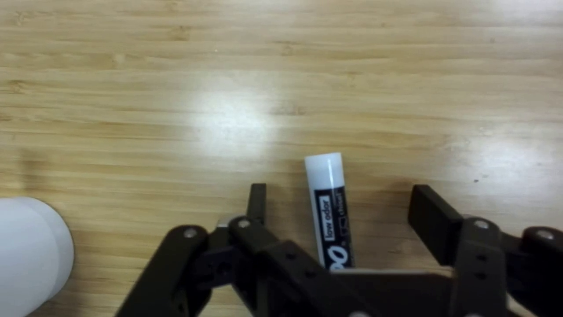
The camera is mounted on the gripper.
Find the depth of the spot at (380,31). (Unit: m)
0.168 meters

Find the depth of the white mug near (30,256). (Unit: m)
0.158 meters

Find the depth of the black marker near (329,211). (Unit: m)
0.153 meters

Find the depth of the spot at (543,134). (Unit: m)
0.163 meters

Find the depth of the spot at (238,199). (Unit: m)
0.177 meters

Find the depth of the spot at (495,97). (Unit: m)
0.165 meters

